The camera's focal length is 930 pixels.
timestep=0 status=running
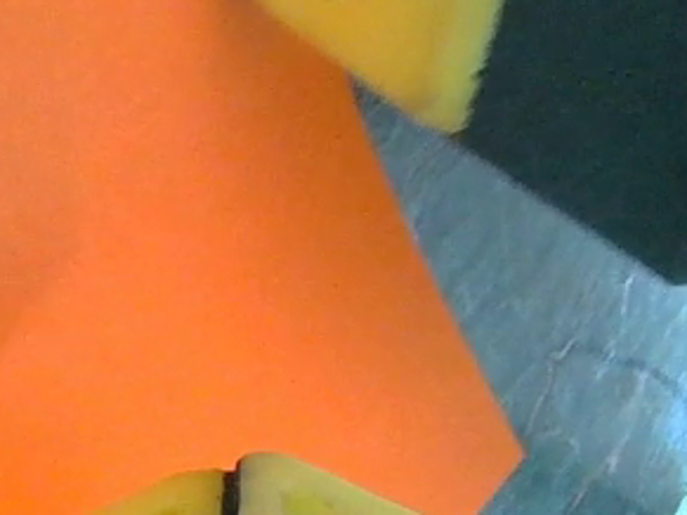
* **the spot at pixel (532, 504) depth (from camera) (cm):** 27
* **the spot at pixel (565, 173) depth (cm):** 11
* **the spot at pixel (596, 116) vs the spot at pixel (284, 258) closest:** spot at pixel (596, 116)
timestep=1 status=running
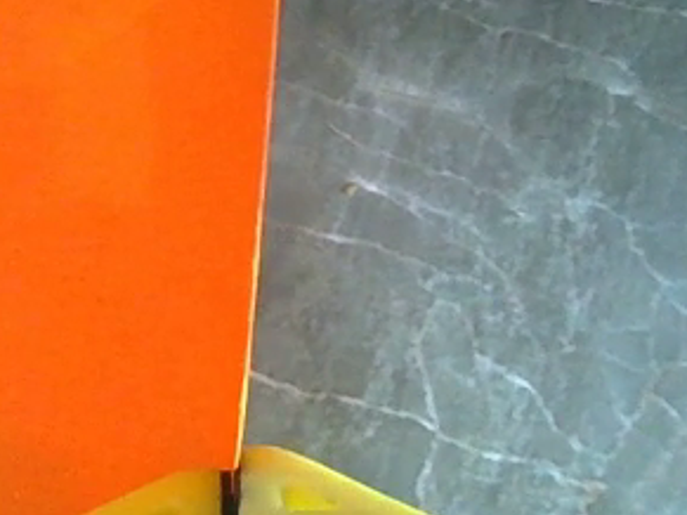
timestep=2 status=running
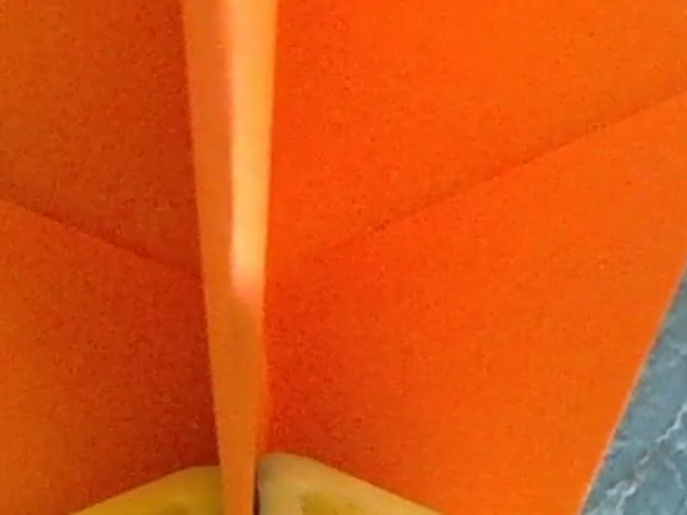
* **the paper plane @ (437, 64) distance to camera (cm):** 9
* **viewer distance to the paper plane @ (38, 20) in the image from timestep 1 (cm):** 11
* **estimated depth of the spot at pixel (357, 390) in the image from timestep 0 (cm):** 18
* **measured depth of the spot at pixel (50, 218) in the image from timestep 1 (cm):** 11
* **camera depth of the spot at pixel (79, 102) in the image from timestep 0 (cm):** 11
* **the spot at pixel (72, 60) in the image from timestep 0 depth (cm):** 10
